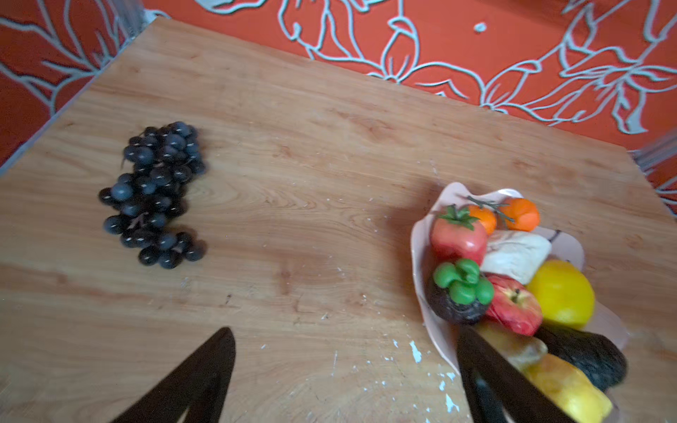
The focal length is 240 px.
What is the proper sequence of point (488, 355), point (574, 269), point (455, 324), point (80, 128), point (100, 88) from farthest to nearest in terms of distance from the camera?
1. point (100, 88)
2. point (80, 128)
3. point (574, 269)
4. point (455, 324)
5. point (488, 355)

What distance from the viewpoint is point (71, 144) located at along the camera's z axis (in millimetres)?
294

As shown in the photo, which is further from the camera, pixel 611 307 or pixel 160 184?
pixel 611 307

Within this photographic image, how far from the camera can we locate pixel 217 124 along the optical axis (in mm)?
359

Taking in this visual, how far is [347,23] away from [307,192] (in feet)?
1.05

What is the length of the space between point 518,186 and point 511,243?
0.724 feet

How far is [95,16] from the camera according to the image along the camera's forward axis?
39.2cm

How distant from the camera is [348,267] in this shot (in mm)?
298

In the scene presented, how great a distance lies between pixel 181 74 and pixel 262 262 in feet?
1.10

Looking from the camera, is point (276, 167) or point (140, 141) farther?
point (276, 167)

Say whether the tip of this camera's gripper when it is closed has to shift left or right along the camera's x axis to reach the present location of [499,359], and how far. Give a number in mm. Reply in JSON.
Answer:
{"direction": "right", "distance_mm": 50}

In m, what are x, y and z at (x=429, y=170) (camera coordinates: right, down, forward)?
(0.148, -0.053, 0.413)

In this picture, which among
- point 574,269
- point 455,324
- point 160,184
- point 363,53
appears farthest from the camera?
point 363,53

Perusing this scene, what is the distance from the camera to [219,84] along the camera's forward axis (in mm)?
399

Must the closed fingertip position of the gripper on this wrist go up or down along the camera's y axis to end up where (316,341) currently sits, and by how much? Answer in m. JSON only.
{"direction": "down", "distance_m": 0.086}

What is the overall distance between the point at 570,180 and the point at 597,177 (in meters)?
0.09

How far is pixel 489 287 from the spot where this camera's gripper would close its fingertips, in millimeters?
186

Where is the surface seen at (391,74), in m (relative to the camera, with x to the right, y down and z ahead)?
(0.102, -0.257, 0.508)

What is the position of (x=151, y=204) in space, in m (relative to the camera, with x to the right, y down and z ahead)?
(-0.206, 0.001, 0.252)

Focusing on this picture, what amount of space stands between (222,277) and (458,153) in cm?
43.4

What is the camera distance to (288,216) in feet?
1.03

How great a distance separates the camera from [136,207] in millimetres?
241

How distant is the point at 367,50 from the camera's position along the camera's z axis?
0.47 m

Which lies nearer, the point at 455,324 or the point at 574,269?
the point at 455,324

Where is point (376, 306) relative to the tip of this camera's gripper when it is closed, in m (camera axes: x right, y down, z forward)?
(0.039, 0.064, 0.189)

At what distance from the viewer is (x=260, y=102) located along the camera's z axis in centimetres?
40.1

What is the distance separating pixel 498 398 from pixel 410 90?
53.9 centimetres
